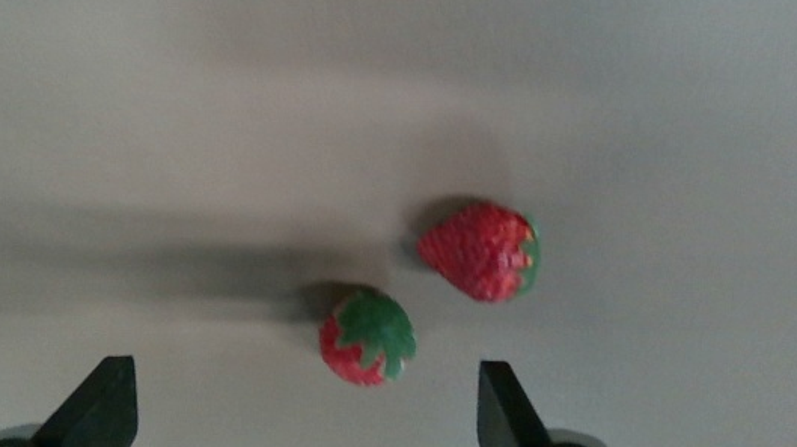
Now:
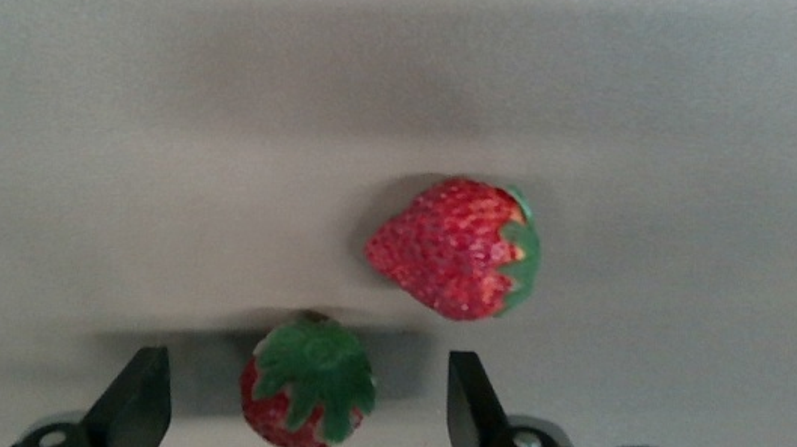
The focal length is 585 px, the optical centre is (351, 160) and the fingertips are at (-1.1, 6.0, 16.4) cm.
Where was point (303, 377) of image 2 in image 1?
[372, 337]
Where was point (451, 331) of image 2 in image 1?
[474, 308]
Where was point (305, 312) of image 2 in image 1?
[365, 288]
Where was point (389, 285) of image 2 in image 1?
[433, 272]
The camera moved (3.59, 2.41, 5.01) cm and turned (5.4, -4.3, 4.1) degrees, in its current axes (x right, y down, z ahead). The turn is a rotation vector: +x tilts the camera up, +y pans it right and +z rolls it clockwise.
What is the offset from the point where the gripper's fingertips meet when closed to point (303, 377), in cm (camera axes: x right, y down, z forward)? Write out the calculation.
Same point in image 1: (372, 337)
Lens distortion: small
Without the rotation = (372, 337) rotated by (-5.4, 4.3, -4.1) degrees = (433, 397)
Shift in x = 433 − 303 = 130 px
Pixels from centre = 433 − 351 = 82 px
Depth = (focal length × move right − pixels from centre × move ahead) ÷ shift = (585 × 3.59 − 82 × 5.01) ÷ 130 = (2100.15 − 410.82) ÷ 130 = 1689.33 ÷ 130 = 13.0 cm
Right of the camera = (x − centre x) × depth ÷ focal length = (303 − 351) × 13.0 ÷ 585 = -1.1 cm
Down from the camera = (y − centre y) × depth ÷ focal length = (377 − 160) × 13.0 ÷ 585 = 4.8 cm
From the fingertips = (right, down, depth) − fingertips = (-1.1, 4.8, 13.0) − (-1.1, 6.0, 16.4) = (0.0, -1.2, -3.4) cm
Between the fingers? maybe
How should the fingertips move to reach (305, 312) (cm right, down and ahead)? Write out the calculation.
Same point in image 1: (365, 288)
Lens distortion: small
Without the rotation = (365, 288) rotated by (-5.4, 4.3, -4.1) degrees = (421, 345)
Shift in x = 421 − 305 = 116 px
Pixels from centre = 421 − 351 = 70 px
Depth = (focal length × move right − pixels from centre × move ahead) ÷ shift = (585 × 3.59 − 70 × 5.01) ÷ 116 = (2100.15 − 350.7) ÷ 116 = 1749.45 ÷ 116 = 15.1 cm
Right of the camera = (x − centre x) × depth ÷ focal length = (305 − 351) × 15.1 ÷ 585 = -1.2 cm
Down from the camera = (y − centre y) × depth ÷ focal length = (312 − 160) × 15.1 ÷ 585 = 3.9 cm
From the fingertips = (right, down, depth) − fingertips = (-1.2, 3.9, 15.1) − (-1.1, 6.0, 16.4) = (-0.1, -2.1, -1.3) cm
Between the fingers? no
